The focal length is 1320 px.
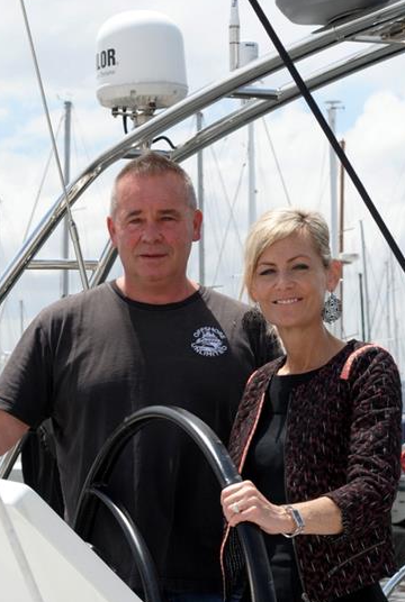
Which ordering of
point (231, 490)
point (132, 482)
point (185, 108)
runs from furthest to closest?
1. point (185, 108)
2. point (132, 482)
3. point (231, 490)

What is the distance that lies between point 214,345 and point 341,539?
808 millimetres

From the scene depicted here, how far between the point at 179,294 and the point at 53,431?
45 centimetres

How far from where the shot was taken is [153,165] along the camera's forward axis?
9.98ft

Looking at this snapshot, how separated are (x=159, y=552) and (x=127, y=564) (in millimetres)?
74

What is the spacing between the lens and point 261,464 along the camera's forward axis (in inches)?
96.2

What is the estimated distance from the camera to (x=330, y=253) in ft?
8.32

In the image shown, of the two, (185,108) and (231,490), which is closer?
(231,490)

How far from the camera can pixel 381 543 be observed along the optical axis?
234 centimetres

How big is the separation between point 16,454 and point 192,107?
1.11 meters

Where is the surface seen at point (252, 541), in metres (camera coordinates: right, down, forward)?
(0.08, 0.39, 2.13)

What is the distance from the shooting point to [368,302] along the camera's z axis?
3633 centimetres

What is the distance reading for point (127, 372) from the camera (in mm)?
2956

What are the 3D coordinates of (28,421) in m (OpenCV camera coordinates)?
(-0.40, 0.28, 3.01)

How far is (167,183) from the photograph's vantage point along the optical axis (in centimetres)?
302

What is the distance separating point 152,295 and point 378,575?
0.98 m

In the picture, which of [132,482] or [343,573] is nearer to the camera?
[343,573]

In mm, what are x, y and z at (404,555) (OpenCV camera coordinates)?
(2645, 3337, 17278)

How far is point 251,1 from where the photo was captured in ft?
9.65

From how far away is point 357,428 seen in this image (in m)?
2.31

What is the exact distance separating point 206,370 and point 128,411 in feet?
0.65

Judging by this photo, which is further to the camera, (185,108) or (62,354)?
(185,108)

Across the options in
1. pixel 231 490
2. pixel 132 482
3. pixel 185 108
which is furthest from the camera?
pixel 185 108
